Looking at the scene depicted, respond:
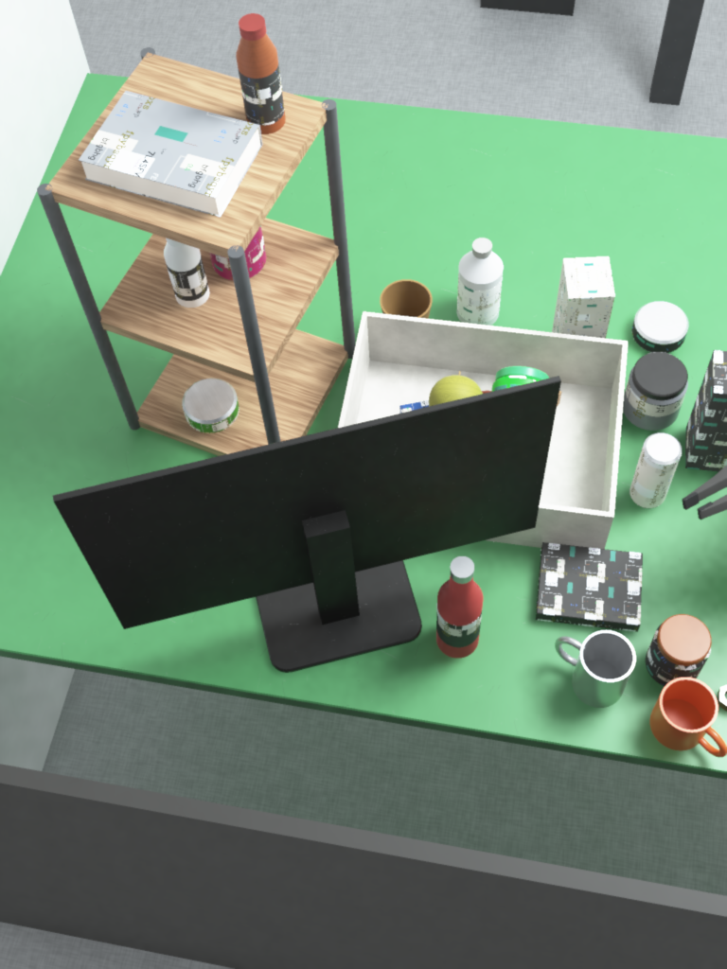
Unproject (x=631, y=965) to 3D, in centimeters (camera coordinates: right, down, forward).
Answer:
(34.0, 61.1, 152.5)

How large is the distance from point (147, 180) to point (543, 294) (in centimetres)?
80.6

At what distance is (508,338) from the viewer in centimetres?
182.0

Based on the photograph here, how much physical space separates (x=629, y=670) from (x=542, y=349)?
517 mm

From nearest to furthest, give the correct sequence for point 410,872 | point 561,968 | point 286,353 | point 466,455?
point 410,872 < point 466,455 < point 561,968 < point 286,353

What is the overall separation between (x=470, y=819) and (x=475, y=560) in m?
0.952

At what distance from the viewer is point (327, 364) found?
191.5 centimetres

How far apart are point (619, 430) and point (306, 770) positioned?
120.0 centimetres

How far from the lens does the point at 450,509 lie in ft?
5.106

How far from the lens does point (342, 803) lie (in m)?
2.528

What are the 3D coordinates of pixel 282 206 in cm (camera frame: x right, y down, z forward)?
(-14.2, -48.7, 210.9)

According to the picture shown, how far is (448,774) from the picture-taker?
8.364ft

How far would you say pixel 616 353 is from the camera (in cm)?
180.7

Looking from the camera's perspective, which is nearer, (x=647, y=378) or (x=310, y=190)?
(x=647, y=378)

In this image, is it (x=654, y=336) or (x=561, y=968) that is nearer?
(x=561, y=968)

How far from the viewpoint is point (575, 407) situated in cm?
187.3

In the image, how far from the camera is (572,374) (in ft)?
6.143
